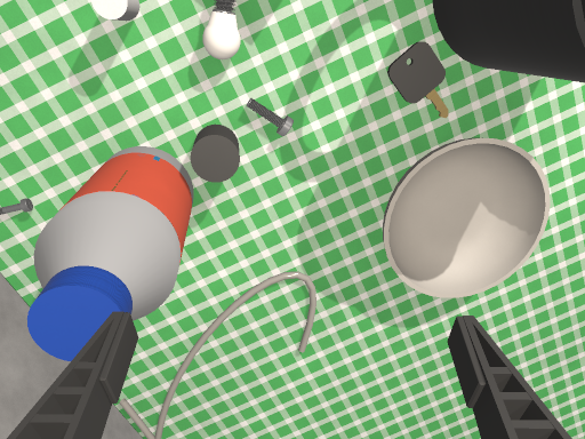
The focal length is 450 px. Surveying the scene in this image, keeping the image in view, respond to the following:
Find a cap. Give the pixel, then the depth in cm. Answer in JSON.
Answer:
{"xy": [117, 9], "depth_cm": 20.2}

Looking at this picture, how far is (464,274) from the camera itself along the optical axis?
30.0 cm

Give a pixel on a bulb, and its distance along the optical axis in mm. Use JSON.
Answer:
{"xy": [222, 31], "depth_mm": 222}

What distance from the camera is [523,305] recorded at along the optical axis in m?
0.34

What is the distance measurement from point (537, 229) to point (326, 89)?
0.517 ft

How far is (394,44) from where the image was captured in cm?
25.3

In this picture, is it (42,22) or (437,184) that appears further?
(437,184)

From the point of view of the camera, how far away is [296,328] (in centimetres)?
31.9

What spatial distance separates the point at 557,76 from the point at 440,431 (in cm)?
30.2

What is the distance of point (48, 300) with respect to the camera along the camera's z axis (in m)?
0.14

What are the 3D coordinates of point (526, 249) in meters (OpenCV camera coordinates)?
(0.148, 0.019, 0.286)

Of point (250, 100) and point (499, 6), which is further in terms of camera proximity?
point (250, 100)

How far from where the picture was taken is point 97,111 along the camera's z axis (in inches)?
9.70

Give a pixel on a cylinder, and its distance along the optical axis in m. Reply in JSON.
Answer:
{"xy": [215, 153], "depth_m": 0.235}

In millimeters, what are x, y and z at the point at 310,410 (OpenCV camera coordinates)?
(14, 149, 350)

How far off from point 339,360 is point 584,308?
0.632 ft

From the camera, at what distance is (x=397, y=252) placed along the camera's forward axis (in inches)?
11.31

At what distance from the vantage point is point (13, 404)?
651mm

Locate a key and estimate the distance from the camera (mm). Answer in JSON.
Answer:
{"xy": [418, 76], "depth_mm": 258}

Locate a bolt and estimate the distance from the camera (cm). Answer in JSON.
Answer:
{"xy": [271, 117], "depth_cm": 25.1}

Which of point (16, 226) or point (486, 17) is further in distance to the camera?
point (16, 226)

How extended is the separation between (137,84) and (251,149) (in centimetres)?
7.1

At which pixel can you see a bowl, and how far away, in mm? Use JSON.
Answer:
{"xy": [465, 217], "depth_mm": 297}
